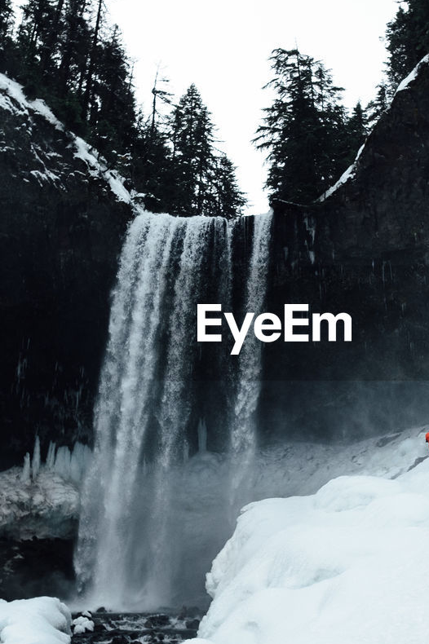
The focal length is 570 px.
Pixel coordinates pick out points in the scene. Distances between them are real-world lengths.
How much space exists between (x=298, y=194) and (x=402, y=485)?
18.6m

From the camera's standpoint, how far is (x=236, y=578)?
34.5 ft

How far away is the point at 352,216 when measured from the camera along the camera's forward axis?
22390mm

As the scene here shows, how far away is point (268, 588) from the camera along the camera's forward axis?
856 cm

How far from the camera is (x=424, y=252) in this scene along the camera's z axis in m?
21.4

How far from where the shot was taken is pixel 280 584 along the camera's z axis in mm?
8651

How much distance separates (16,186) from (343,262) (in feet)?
43.4

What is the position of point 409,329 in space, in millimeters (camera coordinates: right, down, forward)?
(8117, 317, 23009)

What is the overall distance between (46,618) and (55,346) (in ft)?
38.8

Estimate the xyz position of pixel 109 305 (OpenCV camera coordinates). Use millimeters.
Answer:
(-4483, -728, 25124)

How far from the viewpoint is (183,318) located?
25226 millimetres

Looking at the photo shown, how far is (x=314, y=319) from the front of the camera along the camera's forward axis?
2463 cm

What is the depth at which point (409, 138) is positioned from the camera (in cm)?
2019

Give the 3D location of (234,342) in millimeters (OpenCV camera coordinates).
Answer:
(927, 923, 25389)

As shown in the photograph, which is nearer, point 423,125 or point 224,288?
point 423,125

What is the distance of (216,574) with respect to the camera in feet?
45.2

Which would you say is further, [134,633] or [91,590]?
[91,590]

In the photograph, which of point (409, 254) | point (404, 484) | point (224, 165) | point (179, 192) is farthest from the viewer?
point (224, 165)

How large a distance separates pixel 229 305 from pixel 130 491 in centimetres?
904

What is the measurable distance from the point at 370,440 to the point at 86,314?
1353 cm

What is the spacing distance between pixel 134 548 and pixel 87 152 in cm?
1703

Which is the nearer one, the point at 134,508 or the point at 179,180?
the point at 134,508

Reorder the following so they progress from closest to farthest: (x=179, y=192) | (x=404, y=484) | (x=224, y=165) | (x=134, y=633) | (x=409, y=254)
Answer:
(x=404, y=484) < (x=134, y=633) < (x=409, y=254) < (x=179, y=192) < (x=224, y=165)
